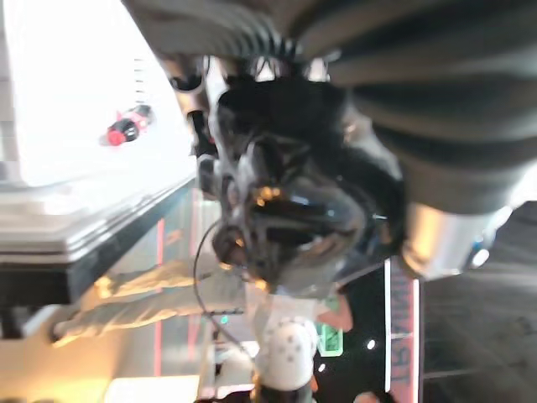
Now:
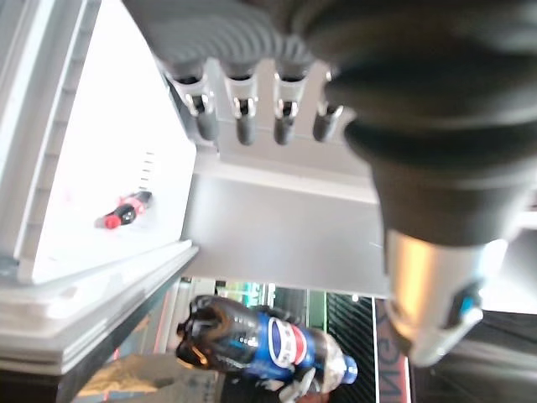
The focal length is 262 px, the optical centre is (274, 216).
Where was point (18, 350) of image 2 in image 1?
[20, 244]
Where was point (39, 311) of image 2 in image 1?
[37, 209]
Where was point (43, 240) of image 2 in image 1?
[22, 140]
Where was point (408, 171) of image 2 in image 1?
on the gripper
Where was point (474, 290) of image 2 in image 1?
moved
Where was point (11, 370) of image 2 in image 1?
[18, 262]
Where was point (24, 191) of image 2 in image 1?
out of view
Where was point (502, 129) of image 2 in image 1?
on the gripper
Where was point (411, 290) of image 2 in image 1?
moved
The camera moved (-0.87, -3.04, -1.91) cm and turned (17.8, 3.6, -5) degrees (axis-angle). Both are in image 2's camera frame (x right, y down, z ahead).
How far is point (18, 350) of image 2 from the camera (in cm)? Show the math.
Same point in image 1: (20, 244)
Lens distortion: small
Corrected for the turn = (20, 244) rotated by (-17.8, -3.6, 5) degrees = (-41, 310)
Parallax in x = -41 - 18 = -59 px
Pixels from centre = -41 - 274 = -315 px
Depth = (focal length × move right - pixels from centre × move ahead) / parallax = (262 × (-0.87) - (-315) × (-1.91)) / (-59) = (-227.94 - 601.65) / (-59) = -829.59 / (-59) = 14.1 cm
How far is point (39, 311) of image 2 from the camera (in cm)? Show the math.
Same point in image 1: (37, 209)
Lens distortion: small
Corrected for the turn = (37, 209) rotated by (-17.8, -3.6, 5) degrees = (-5, 271)
Parallax in x = -5 - 39 = -44 px
Pixels from centre = -5 - 274 = -279 px
Depth = (focal length × move right - pixels from centre × move ahead) / parallax = (262 × (-0.87) - (-279) × (-1.91)) / (-44) = (-227.94 - 532.89) / (-44) = -760.83 / (-44) = 17.3 cm
